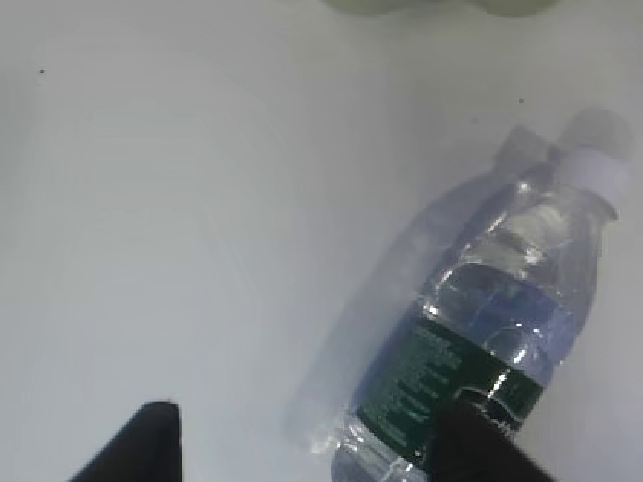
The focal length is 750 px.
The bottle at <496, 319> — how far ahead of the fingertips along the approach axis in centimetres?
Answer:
17.0
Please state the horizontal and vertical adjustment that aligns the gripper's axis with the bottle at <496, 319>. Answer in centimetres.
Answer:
right 7.8, down 5.8
